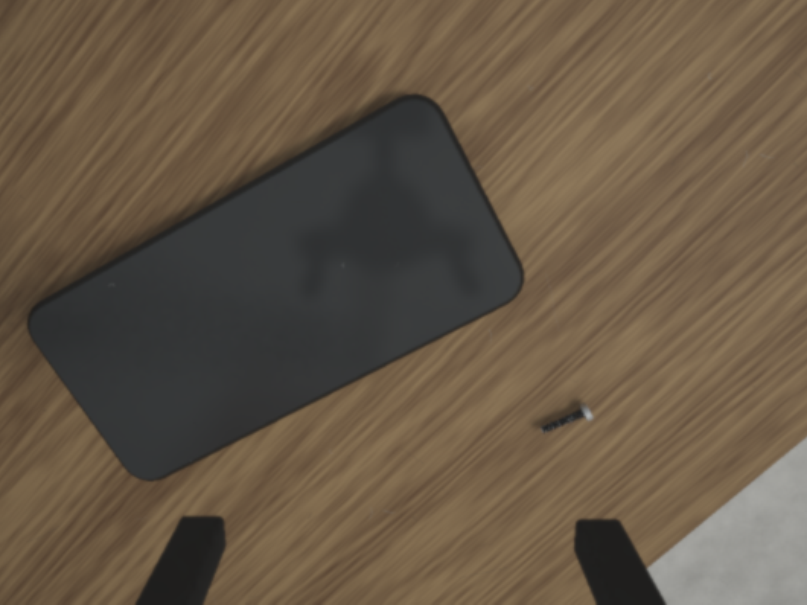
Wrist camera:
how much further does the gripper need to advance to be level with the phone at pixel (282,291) Roughly 7.4 centimetres.
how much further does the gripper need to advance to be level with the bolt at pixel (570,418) Roughly 8.0 centimetres.
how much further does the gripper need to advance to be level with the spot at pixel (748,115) Roughly 8.4 centimetres.
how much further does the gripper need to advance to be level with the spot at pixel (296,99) Roughly 8.2 centimetres.
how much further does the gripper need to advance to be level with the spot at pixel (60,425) Roughly 8.0 centimetres.
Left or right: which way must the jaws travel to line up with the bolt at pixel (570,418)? Pretty sure it's right.
